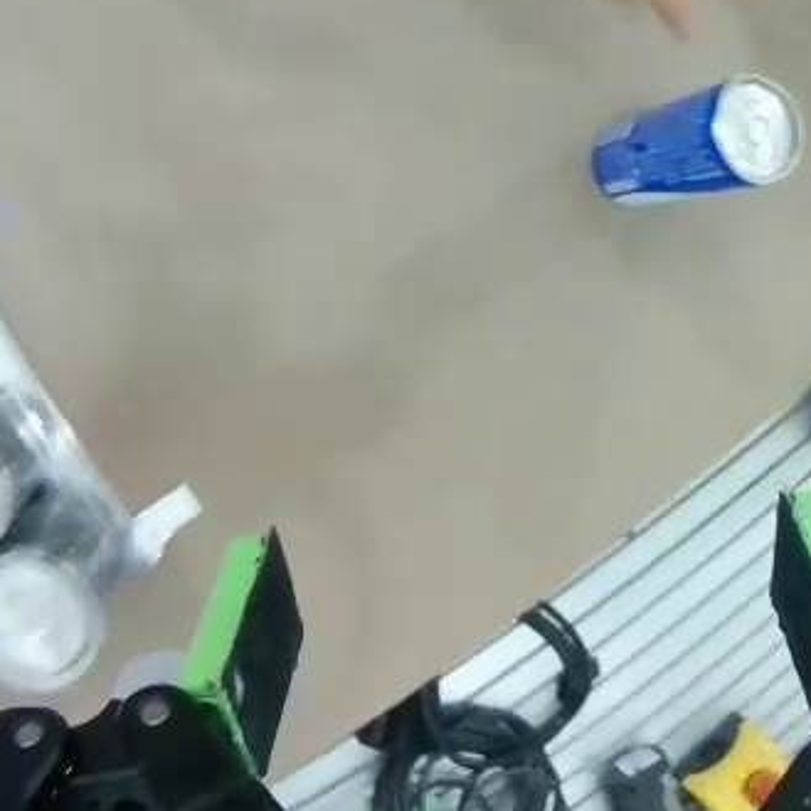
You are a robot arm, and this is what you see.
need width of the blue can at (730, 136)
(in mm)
about 48 mm
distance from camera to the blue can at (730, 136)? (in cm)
about 40.5 cm
